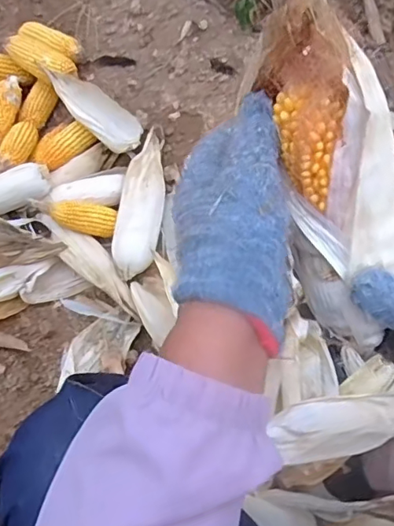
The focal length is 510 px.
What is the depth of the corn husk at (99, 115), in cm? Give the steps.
Edges: (42, 67), (139, 144)
True size ≈ 21.8 cm
Size in the image = √((139 − 42)² + (144 − 67)²) = 124 px
Depth = focal length × true size ÷ size in the image = 510 × 21.8 ÷ 124 = 89.7 cm
